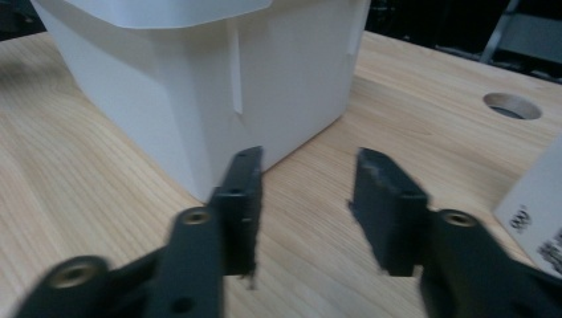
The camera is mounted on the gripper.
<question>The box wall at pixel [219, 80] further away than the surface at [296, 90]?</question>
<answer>no</answer>
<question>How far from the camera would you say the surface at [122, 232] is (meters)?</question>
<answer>Estimated at 0.173m.</answer>
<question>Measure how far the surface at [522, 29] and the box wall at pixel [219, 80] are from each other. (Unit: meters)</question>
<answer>Estimated: 1.588m.</answer>
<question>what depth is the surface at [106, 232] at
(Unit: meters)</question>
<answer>Around 0.173m.</answer>
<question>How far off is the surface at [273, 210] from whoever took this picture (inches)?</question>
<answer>Close to 7.4in.</answer>
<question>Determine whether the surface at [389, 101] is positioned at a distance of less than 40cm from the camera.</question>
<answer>yes</answer>
